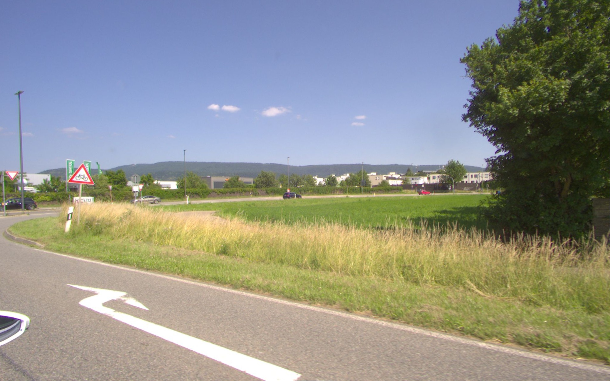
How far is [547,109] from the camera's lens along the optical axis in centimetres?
777

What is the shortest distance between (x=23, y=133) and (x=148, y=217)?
34472 millimetres

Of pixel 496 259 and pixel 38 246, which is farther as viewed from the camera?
pixel 38 246

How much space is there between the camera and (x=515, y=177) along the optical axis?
35.8 feet

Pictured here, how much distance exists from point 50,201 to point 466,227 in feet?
195

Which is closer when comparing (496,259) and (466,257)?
(496,259)

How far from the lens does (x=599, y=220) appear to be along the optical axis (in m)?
10.3

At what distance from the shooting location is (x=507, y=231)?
11857 millimetres

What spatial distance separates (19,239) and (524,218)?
18.0 meters

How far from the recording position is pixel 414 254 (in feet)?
24.5

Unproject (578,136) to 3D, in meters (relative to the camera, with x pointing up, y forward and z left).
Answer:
(1.58, 8.53, -7.47)

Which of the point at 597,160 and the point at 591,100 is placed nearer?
the point at 591,100

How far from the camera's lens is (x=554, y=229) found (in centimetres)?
1079

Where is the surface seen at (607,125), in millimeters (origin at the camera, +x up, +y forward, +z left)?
(1682, 7752, -7511)

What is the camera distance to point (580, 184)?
10.3m

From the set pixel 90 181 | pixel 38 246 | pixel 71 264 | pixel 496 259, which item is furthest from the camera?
pixel 90 181

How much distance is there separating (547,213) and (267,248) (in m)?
9.47

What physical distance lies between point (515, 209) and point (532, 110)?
3.98 m

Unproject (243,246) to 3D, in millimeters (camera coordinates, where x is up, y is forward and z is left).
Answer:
(-1298, 8424, 1678)

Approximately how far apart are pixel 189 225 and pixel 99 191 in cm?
5373

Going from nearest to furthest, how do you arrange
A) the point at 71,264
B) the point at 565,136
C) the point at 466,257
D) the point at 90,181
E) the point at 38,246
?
the point at 466,257 < the point at 71,264 < the point at 565,136 < the point at 38,246 < the point at 90,181

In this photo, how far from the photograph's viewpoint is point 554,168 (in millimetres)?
10713

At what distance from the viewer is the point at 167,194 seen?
63.3 m
